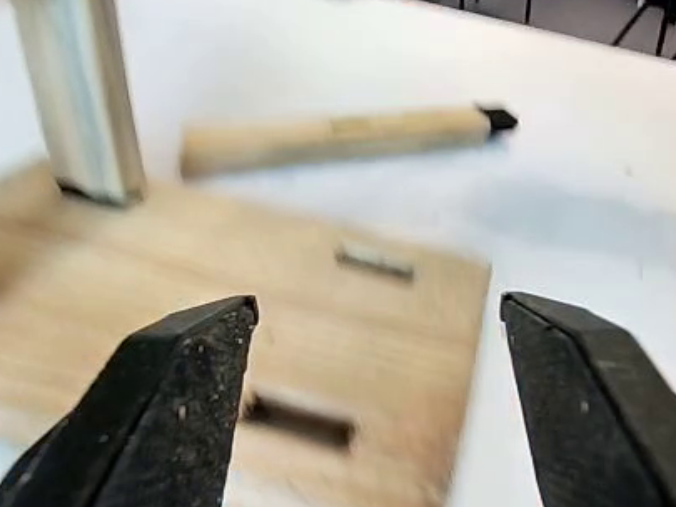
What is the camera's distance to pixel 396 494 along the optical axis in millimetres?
140

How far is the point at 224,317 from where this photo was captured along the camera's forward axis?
9.0 centimetres

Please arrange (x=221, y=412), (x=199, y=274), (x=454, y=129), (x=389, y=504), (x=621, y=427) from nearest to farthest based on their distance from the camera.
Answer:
1. (x=621, y=427)
2. (x=221, y=412)
3. (x=389, y=504)
4. (x=199, y=274)
5. (x=454, y=129)

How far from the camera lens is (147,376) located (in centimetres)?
6.7

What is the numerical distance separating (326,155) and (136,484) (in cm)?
28.3

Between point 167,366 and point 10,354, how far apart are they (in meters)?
0.13

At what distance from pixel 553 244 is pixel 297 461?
7.99 inches

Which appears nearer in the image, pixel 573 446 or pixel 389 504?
pixel 573 446

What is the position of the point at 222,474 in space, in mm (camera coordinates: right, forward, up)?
(-19, 84, -37)

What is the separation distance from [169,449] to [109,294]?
0.451ft

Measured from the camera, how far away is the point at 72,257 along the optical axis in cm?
20.2

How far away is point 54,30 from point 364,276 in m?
0.15

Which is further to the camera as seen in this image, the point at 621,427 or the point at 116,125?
the point at 116,125

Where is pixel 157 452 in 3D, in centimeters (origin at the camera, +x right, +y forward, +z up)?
(-2.2, 6.3, -2.5)

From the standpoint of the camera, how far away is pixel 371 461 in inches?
5.80

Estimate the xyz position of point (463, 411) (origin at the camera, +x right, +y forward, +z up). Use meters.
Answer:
(0.042, 0.164, -0.053)

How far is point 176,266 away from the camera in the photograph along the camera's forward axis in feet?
0.67

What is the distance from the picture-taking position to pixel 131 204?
23.3cm

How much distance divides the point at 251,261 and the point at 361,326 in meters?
0.06

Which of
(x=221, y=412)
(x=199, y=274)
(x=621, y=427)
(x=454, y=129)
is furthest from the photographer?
(x=454, y=129)

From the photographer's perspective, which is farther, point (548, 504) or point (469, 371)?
point (469, 371)

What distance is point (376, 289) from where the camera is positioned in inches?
7.99

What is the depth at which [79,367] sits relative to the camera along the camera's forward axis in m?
0.16
